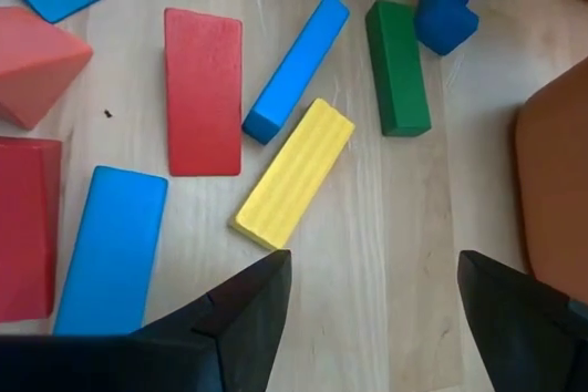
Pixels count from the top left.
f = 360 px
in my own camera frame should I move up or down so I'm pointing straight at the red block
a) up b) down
a)
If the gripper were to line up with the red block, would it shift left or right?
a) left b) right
a)
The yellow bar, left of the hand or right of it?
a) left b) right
a)
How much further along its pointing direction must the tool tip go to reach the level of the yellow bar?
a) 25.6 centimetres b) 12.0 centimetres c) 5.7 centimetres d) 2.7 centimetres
c)
